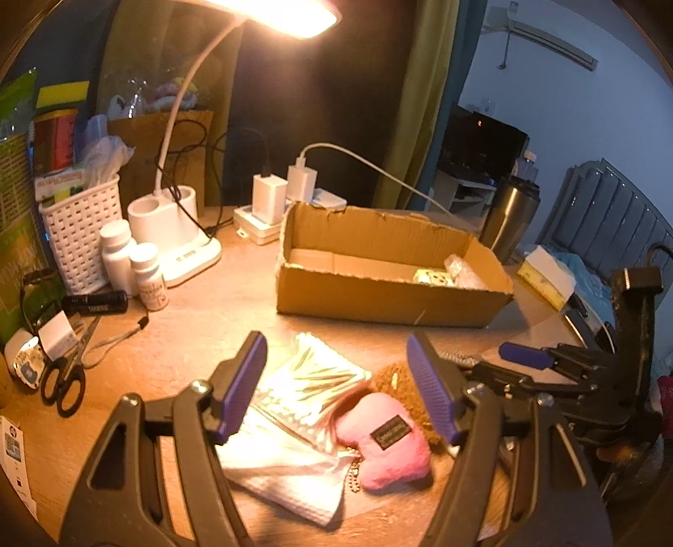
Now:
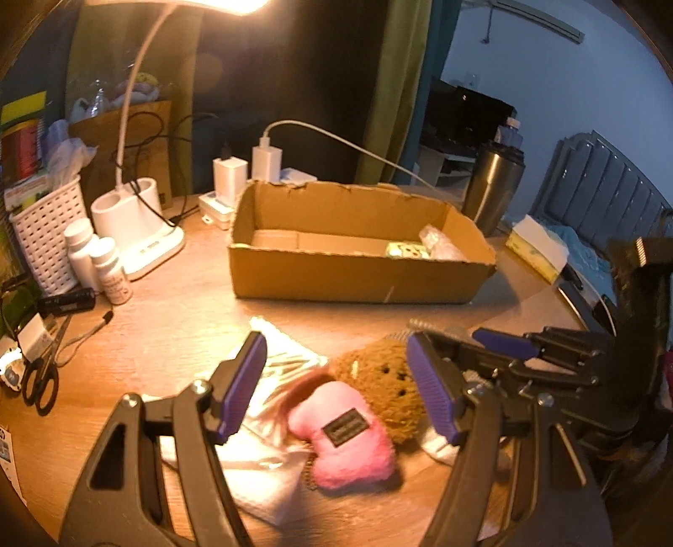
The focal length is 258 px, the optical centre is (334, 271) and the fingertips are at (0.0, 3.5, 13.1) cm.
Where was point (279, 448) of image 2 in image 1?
[331, 454]
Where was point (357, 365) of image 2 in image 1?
[397, 377]
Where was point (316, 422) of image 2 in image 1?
[364, 428]
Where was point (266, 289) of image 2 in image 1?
[309, 307]
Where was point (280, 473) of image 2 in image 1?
[329, 476]
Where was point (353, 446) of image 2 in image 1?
[399, 448]
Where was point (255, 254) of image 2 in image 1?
[307, 275]
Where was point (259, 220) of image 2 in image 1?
[296, 240]
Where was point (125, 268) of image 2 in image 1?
[164, 275]
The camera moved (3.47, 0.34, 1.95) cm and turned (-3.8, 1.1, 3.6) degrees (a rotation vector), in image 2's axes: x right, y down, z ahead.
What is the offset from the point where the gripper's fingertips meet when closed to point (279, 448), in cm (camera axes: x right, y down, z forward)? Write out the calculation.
Same point in image 1: (331, 454)
Lens distortion: too large to triangulate
Depth ~ 12.5 cm
Right of the camera ~ -3.3 cm
Down from the camera ~ 10.6 cm
From the fingertips = (right, down, depth) - fingertips = (-3.3, 10.6, 12.5) - (0.0, 3.5, 13.1) = (-3.3, 7.1, -0.6) cm
If I closed now, would that point be between the fingertips? no
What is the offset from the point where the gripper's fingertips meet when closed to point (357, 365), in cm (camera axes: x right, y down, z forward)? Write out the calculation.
Same point in image 1: (397, 377)
Lens distortion: too large to triangulate
Depth ~ 16.3 cm
Right of the camera ~ 1.5 cm
Down from the camera ~ 6.2 cm
From the fingertips = (right, down, depth) - fingertips = (1.5, 6.2, 16.3) - (0.0, 3.5, 13.1) = (1.5, 2.7, 3.2) cm
If I closed now, would that point be between the fingertips? no
